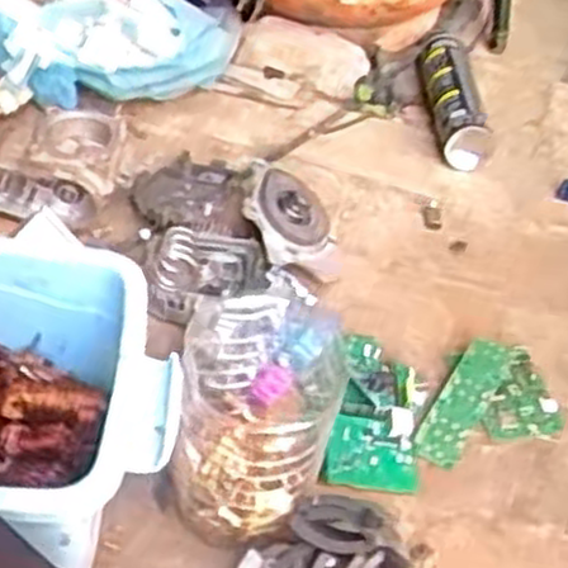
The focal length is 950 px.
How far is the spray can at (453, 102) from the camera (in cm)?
102.9
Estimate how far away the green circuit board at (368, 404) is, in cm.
73.1
